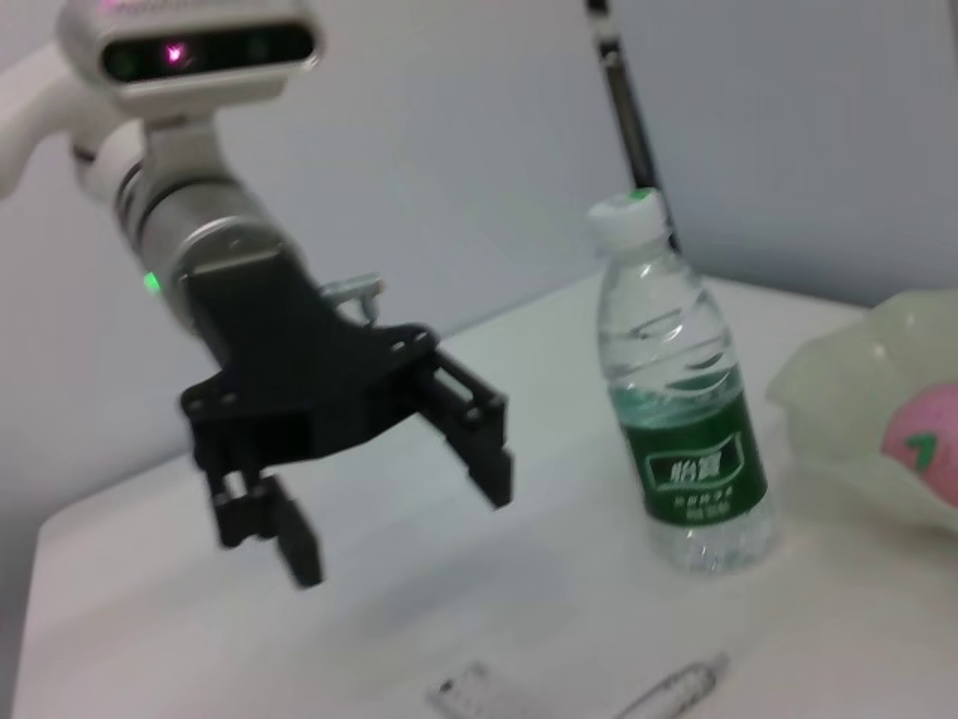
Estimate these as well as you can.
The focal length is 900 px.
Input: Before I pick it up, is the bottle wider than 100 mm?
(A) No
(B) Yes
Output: A
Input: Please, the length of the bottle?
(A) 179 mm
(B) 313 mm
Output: A
